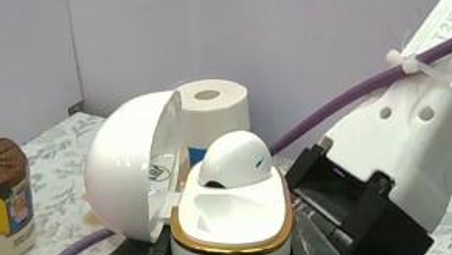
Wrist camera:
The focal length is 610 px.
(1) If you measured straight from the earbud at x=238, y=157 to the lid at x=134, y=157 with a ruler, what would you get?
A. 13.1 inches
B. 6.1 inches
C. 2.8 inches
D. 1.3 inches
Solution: D.
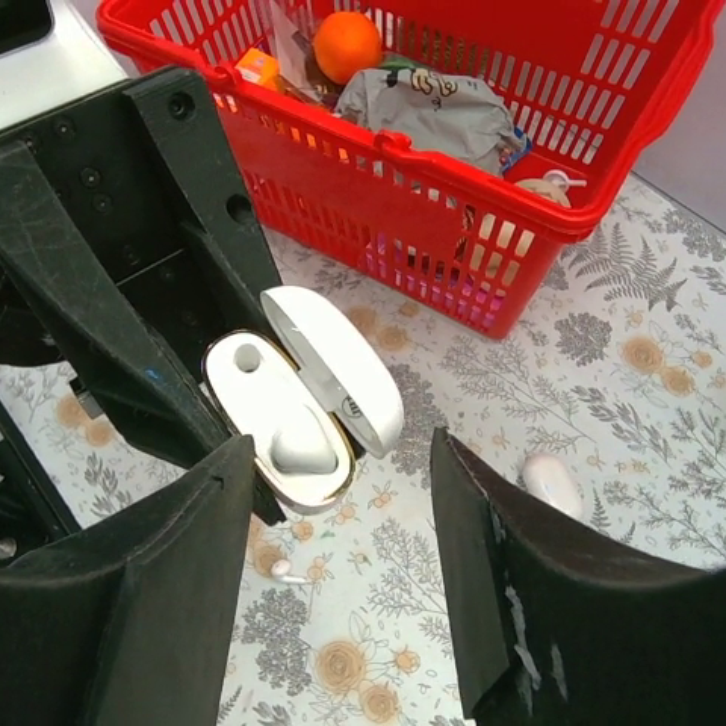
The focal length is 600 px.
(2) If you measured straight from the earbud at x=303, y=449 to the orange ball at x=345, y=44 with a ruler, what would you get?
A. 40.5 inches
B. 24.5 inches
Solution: B.
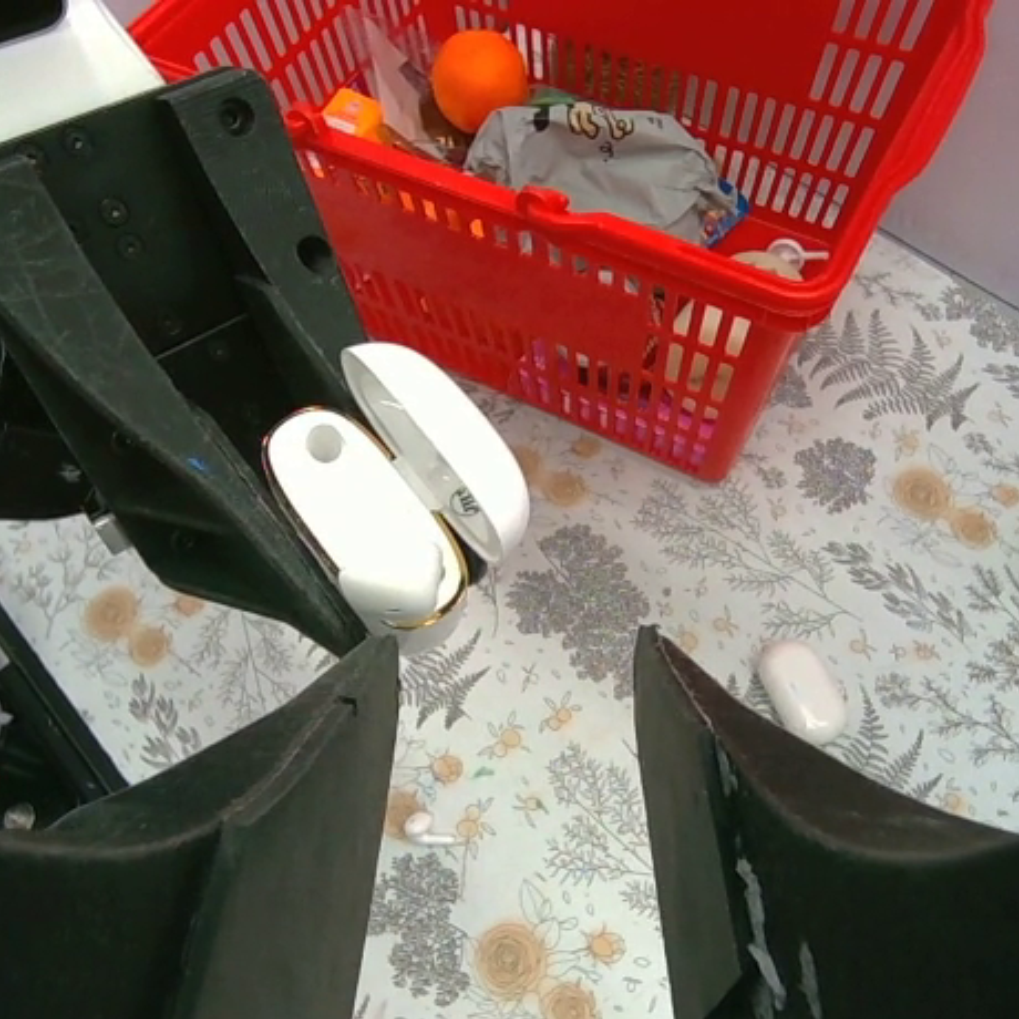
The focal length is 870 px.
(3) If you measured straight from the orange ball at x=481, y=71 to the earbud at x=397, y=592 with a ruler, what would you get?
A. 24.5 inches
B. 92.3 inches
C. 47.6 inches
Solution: A.
